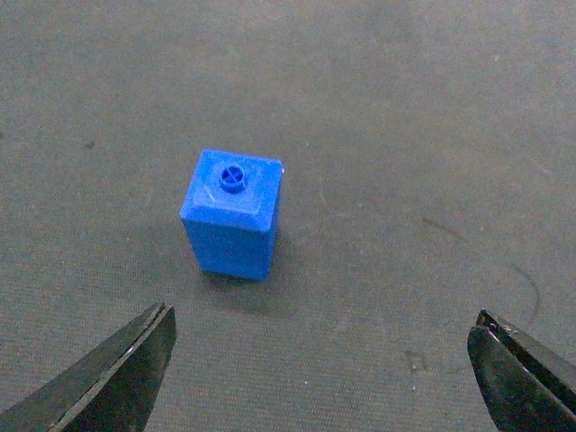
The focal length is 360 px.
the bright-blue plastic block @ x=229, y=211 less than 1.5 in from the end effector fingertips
No.
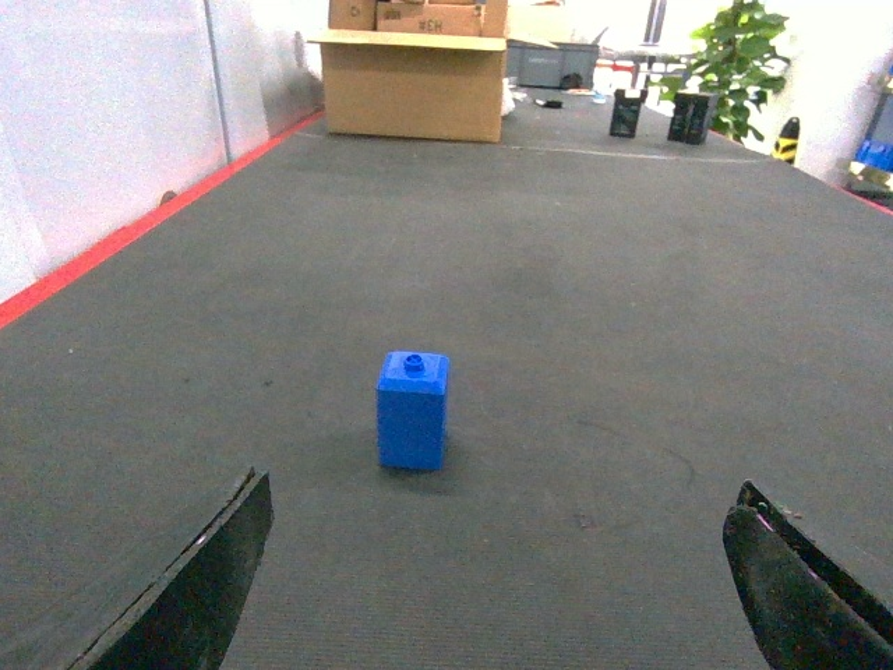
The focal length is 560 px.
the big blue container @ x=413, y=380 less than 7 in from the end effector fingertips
No.
